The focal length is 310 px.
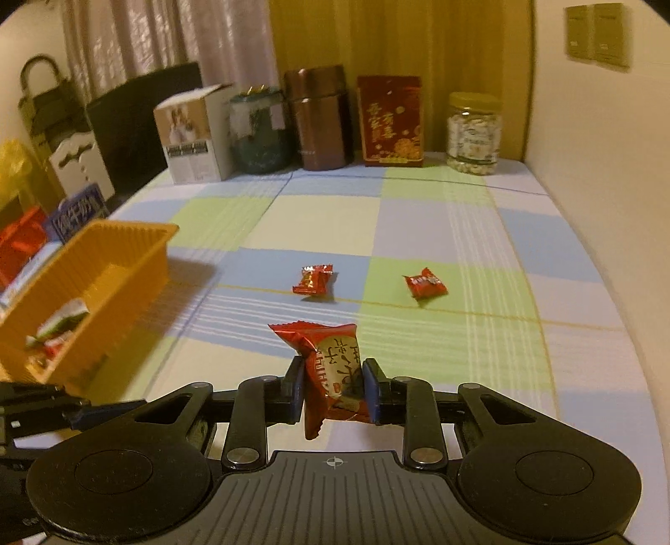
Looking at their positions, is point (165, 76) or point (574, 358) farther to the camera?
point (165, 76)

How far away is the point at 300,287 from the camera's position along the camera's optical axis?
0.983 feet

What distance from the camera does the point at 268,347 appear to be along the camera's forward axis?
0.268 meters

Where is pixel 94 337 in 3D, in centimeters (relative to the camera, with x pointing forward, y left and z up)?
(23.9, 23.3, -4.6)

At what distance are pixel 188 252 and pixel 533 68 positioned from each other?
27.33 inches

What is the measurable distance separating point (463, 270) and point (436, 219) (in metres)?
0.105

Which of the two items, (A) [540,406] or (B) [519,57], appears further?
(B) [519,57]

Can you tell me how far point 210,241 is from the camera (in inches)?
16.36

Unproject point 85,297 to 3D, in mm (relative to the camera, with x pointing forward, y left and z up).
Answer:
(349, 358, -11)

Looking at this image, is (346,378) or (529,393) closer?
(346,378)

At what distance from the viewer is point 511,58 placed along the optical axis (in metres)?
0.397

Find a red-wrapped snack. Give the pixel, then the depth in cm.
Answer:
[331,369], 12.4 cm

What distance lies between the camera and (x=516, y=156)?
1.747 ft

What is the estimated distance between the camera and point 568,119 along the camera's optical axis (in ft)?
1.069

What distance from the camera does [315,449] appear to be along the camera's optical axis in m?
0.197

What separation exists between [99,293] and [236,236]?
221 mm

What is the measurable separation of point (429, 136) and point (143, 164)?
827 millimetres

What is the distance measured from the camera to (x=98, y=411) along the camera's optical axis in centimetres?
14.2
